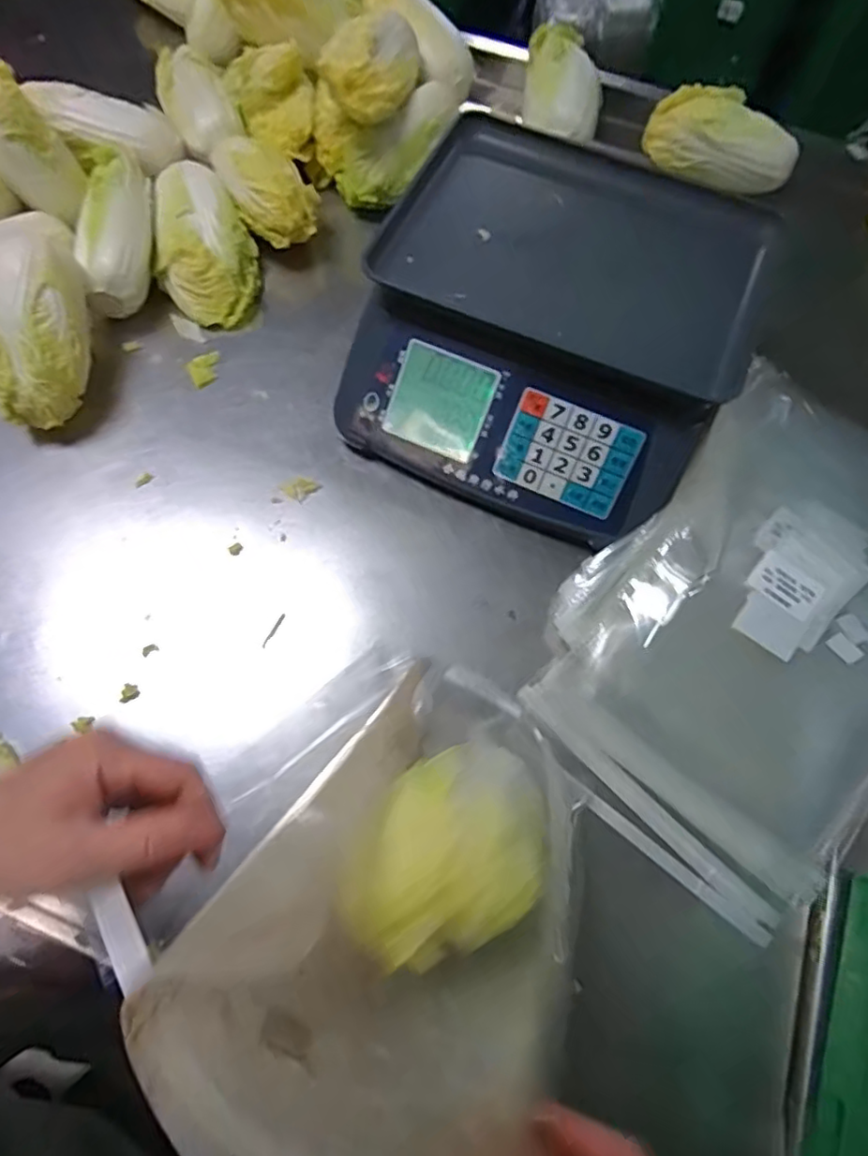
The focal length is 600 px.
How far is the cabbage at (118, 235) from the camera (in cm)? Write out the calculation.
Endpoints: (116, 150), (115, 320)
Physical size ≈ 17.6 cm
Size in the image = √((116 − 115)² + (320 − 150)²) = 170 px
Depth = focal length × physical size / size in the image = 600 × 17.6 / 170 = 62.1 cm
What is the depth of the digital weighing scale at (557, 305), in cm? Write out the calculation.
Endpoints: (365, 257), (740, 389)
Physical size ≈ 38.6 cm
Size in the image = √((740 − 365)² + (389 − 257)²) = 398 px
Depth = focal length × physical size / size in the image = 600 × 38.6 / 398 = 58.2 cm
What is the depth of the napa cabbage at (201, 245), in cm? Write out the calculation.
Endpoints: (159, 173), (243, 324)
Physical size ≈ 19.0 cm
Size in the image = √((243 − 159)² + (324 − 173)²) = 173 px
Depth = focal length × physical size / size in the image = 600 × 19.0 / 173 = 65.9 cm
